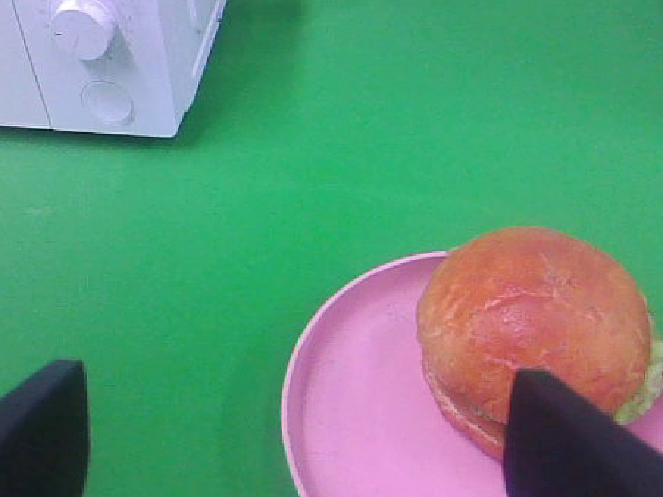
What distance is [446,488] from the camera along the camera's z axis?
0.375 m

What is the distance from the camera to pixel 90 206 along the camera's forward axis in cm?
50.2

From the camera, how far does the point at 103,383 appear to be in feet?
1.353

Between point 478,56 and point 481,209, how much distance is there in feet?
0.610

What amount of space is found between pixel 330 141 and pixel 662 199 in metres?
0.236

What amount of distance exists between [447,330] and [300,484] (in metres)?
0.102

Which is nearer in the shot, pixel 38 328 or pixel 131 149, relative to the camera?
pixel 38 328

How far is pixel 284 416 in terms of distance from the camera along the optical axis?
14.71 inches

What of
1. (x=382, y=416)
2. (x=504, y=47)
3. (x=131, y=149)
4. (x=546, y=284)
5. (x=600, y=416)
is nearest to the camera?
(x=600, y=416)

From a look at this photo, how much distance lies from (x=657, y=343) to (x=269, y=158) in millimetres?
289

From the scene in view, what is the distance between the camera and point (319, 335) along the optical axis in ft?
1.350

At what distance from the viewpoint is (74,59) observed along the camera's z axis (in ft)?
1.587

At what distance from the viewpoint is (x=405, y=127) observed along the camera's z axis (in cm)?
56.7

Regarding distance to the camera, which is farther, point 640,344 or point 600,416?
point 640,344

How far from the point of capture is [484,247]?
35.4cm

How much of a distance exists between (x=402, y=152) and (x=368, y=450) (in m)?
0.242

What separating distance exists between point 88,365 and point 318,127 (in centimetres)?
25.2

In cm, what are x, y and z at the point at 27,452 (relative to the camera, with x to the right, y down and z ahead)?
(-3.8, 2.5, 9.2)

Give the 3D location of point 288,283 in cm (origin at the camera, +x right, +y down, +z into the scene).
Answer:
(-2.7, 2.2, 46.2)

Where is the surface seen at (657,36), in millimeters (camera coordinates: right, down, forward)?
(286, -187, 658)

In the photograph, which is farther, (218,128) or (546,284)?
(218,128)

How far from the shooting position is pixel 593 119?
57.8 cm

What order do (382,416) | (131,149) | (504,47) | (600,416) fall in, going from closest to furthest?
1. (600,416)
2. (382,416)
3. (131,149)
4. (504,47)
